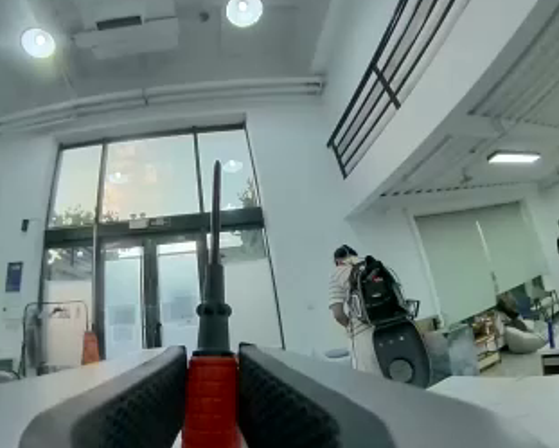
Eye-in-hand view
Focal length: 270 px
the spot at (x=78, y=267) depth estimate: 3.32 m
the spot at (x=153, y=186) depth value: 4.03 m
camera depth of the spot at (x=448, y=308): 4.36 m
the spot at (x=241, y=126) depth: 4.73 m
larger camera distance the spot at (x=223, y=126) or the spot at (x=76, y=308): the spot at (x=223, y=126)
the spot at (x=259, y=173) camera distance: 4.23 m
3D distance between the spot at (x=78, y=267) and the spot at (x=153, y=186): 1.76 m
